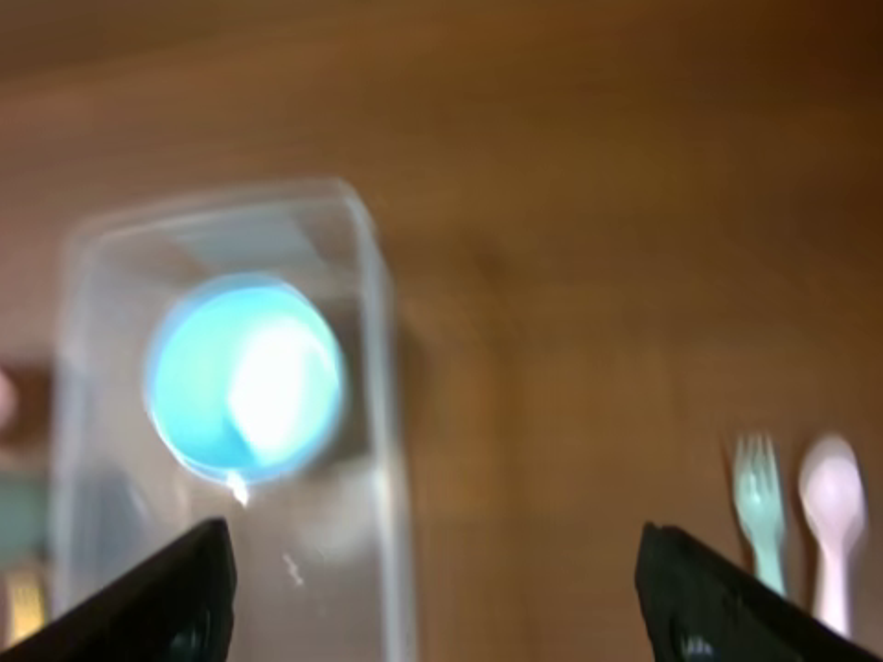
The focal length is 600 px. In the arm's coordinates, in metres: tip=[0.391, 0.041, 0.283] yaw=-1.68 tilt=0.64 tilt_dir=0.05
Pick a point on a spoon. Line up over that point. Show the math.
Spoon: pixel (830, 477)
Spot straight below the gripper: (504, 477)
Offset right in the picture ~ 0.192 m
Offset up in the picture ~ 0.002 m
Picture right, in the arm's axes = (cos(yaw), sin(yaw)) = (cos(-1.68), sin(-1.68)) = (-0.109, -0.994)
Picture up, in the arm's axes = (-sin(yaw), cos(yaw)) = (0.994, -0.109)
Move = offset right * picture right + offset up * picture up = 0.192 * (-0.109, -0.994) + 0.002 * (0.994, -0.109) = (-0.019, -0.191) m
New position = tip + move = (0.391, 0.041) + (-0.019, -0.191) = (0.372, -0.150) m
Distance to move = sqrt((-0.019)**2 + (-0.191)**2) = 0.192 m
Lined up before moving (within 0.02 m)? 0.192 >= 0.02, so no
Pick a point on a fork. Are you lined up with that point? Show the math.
Fork: pixel (756, 471)
Spot straight below the gripper: (504, 477)
Offset right in the picture ~ 0.153 m
Offset up in the picture ~ 0.005 m
Picture right, in the arm's axes = (cos(yaw), sin(yaw)) = (cos(-1.68), sin(-1.68)) = (-0.109, -0.994)
Picture up, in the arm's axes = (-sin(yaw), cos(yaw)) = (0.994, -0.109)
Move = offset right * picture right + offset up * picture up = 0.153 * (-0.109, -0.994) + 0.005 * (0.994, -0.109) = (-0.012, -0.153) m
New position = tip + move = (0.391, 0.041) + (-0.012, -0.153) = (0.379, -0.112) m
Distance to move = sqrt((-0.012)**2 + (-0.153)**2) = 0.153 m
Lined up (within 0.02 m)? 0.153 >= 0.02, so no
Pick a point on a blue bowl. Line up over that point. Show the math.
Blue bowl: pixel (245, 366)
Spot straight below the gripper: (504, 477)
Offset right in the picture ~ -0.171 m
Offset up in the picture ~ 0.070 m
Picture right, in the arm's axes = (cos(yaw), sin(yaw)) = (cos(-1.68), sin(-1.68)) = (-0.109, -0.994)
Picture up, in the arm's axes = (-sin(yaw), cos(yaw)) = (0.994, -0.109)
Move = offset right * picture right + offset up * picture up = -0.171 * (-0.109, -0.994) + 0.070 * (0.994, -0.109) = (0.088, 0.162) m
New position = tip + move = (0.391, 0.041) + (0.088, 0.162) = (0.479, 0.203) m
Distance to move = sqrt(0.088**2 + 0.162**2) = 0.184 m
Lined up before moving (within 0.02 m)? 0.184 >= 0.02, so no
